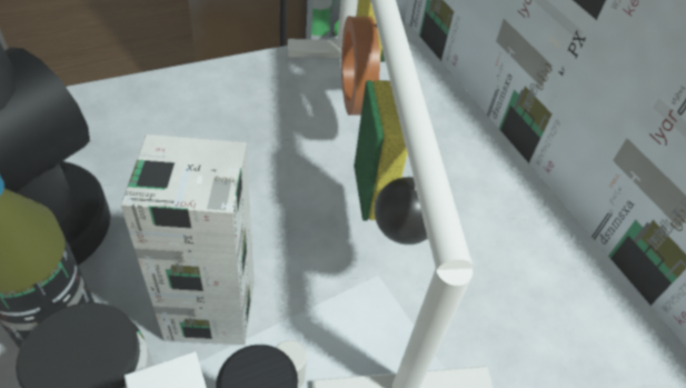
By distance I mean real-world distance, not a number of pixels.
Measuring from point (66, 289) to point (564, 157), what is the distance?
0.523 meters

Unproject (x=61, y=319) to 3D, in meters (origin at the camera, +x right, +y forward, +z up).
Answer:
(-0.190, 0.402, -0.085)

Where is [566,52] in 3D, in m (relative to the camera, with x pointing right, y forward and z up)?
(0.240, 0.614, 0.151)

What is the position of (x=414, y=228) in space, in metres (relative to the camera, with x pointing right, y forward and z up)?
(0.056, 0.454, -0.027)

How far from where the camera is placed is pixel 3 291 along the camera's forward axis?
0.416 metres

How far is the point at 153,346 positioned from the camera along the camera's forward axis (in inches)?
20.86

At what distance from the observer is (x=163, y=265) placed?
438 millimetres

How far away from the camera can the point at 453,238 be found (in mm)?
367

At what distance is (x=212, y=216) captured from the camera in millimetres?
391

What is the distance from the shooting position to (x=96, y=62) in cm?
181.0

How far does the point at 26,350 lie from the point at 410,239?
0.912 feet

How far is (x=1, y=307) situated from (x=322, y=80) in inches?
19.04

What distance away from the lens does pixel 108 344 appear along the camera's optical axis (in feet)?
1.291

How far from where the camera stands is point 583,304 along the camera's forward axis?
0.594m

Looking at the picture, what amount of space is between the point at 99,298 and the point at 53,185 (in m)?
0.113

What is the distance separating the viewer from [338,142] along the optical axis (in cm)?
71.7
